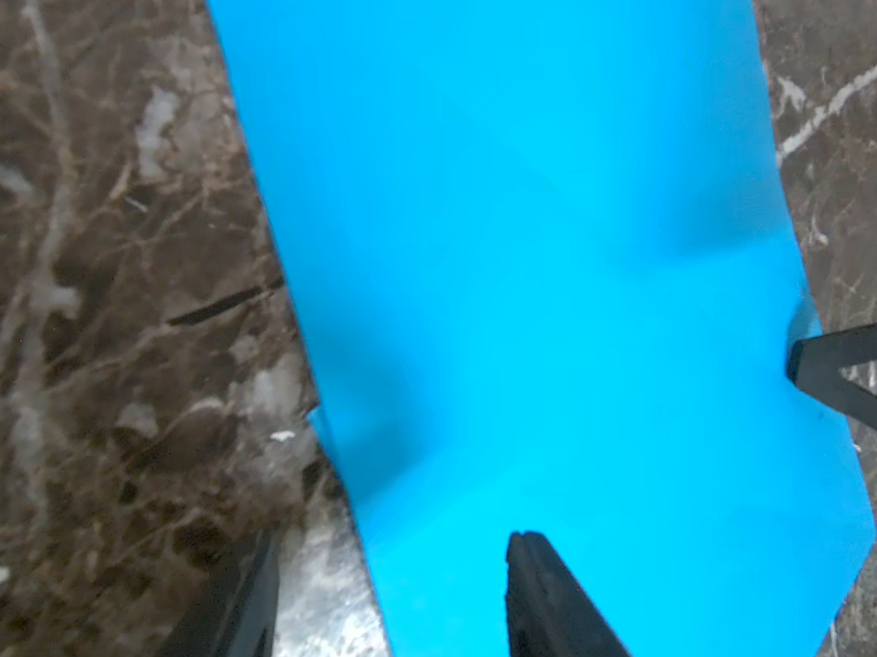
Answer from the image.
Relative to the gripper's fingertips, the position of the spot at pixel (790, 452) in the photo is higher.
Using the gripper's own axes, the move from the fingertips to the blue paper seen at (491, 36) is 1 inch to the right, 3 inches up and 3 inches forward.
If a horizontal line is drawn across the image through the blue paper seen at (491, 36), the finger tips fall below it.
